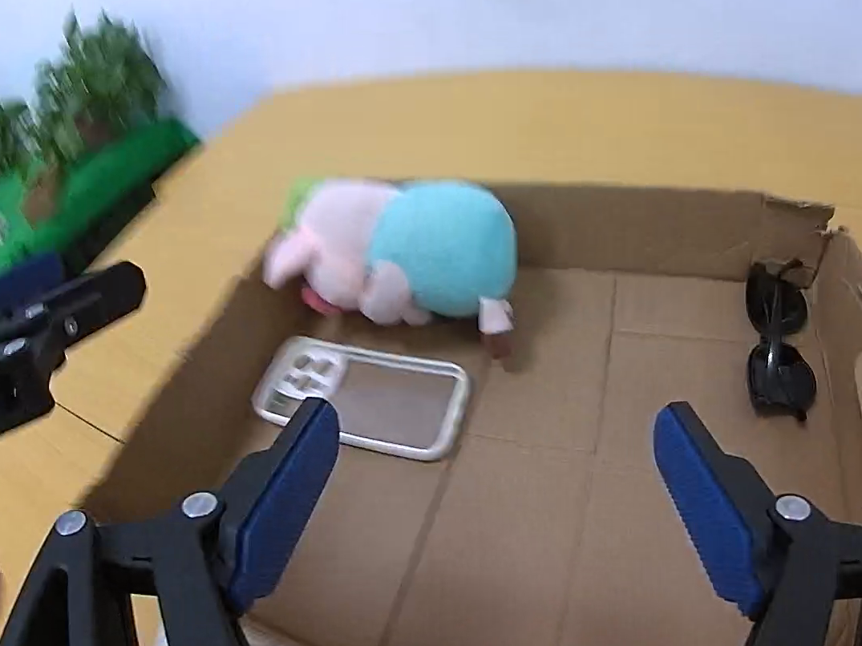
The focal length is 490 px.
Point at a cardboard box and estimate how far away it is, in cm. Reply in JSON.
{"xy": [524, 576], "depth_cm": 23.4}
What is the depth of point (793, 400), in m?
0.278
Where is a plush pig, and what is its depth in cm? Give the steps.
Pixel: (395, 254)
Edge pixels: (381, 324), (417, 182)
Size in the image = √((417 − 381)² + (324 − 182)²) = 146 px
Real size ≈ 10.7 cm
Depth = focal length × real size / size in the image = 490 × 10.7 / 146 = 35.9 cm
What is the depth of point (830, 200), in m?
0.470
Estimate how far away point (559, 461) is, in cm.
28.7
